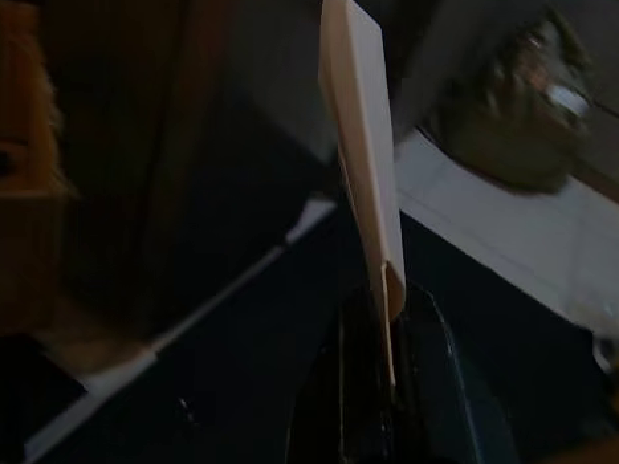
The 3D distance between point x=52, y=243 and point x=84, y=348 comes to 0.555 m.
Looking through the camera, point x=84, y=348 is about 0.948 m away.
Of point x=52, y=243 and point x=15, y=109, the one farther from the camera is point x=15, y=109.
